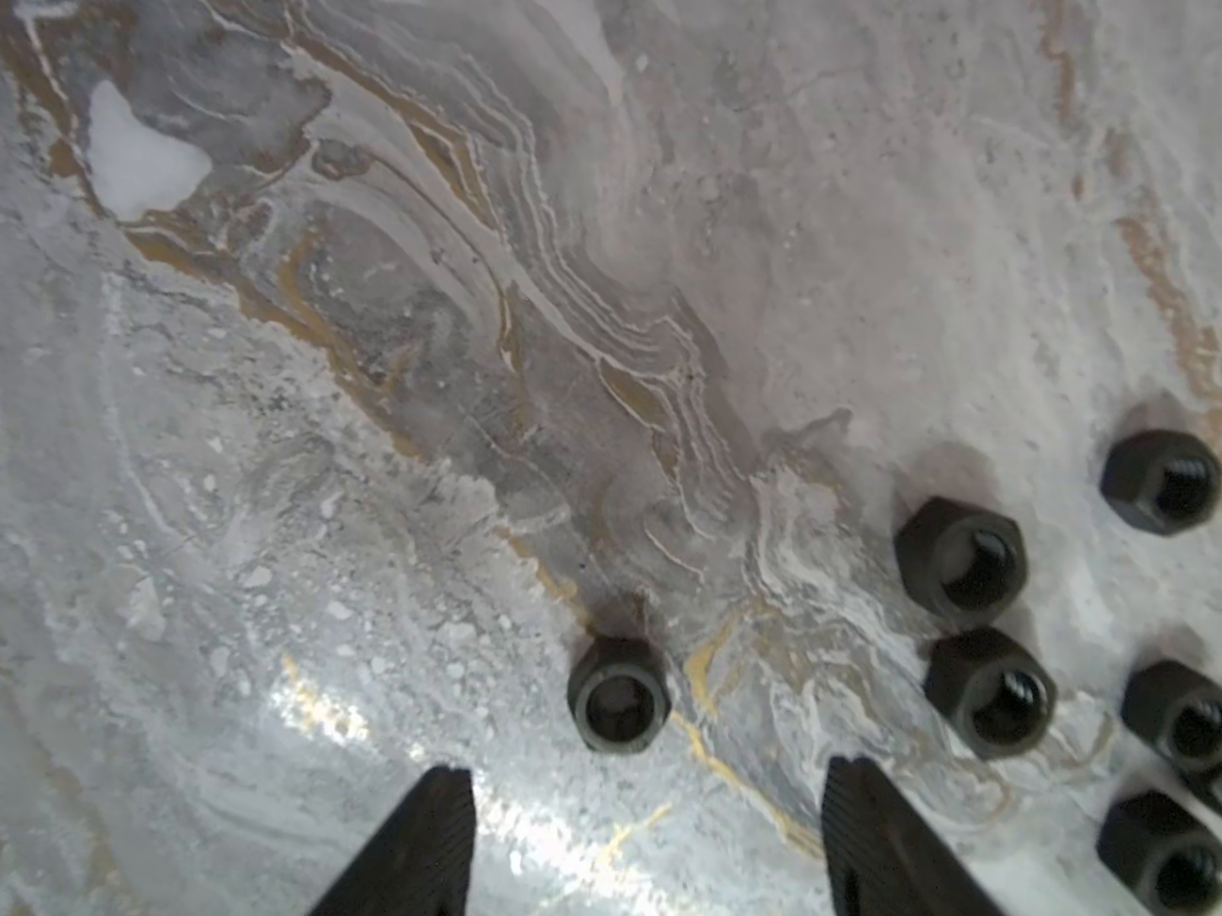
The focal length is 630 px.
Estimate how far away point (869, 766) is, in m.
0.083
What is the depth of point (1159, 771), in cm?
14.2
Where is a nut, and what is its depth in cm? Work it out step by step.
Location: (988, 684)
Edge pixels: (950, 725), (1031, 655)
Size in pixels = sqrt((1031 - 950)**2 + (725 - 655)**2) = 107 px
Real size ~ 2.0 cm
Distance from the camera = focal length * real size / size in pixels = 630 * 2.0 / 107 = 11.8 cm
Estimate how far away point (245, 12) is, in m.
0.108
